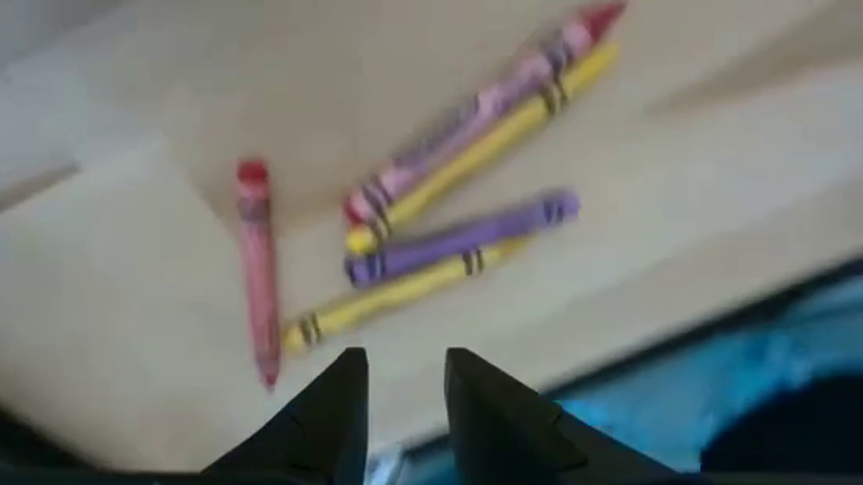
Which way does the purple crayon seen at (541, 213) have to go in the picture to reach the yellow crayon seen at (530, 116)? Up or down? Up
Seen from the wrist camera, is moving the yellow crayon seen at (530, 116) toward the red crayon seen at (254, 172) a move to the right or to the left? Left
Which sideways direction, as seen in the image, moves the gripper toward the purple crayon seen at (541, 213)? Right
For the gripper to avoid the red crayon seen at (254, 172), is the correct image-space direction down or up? Down
